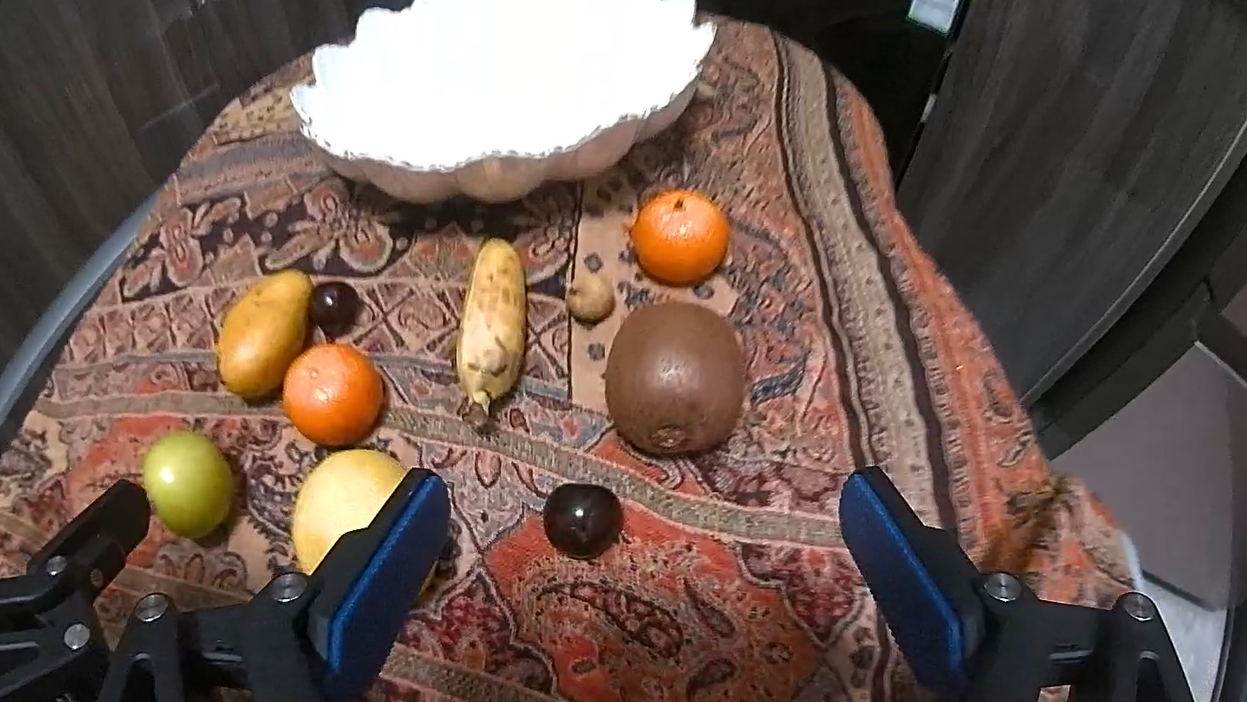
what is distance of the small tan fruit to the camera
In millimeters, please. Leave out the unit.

254

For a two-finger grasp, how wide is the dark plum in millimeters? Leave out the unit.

30

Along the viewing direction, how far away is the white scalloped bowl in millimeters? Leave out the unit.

361

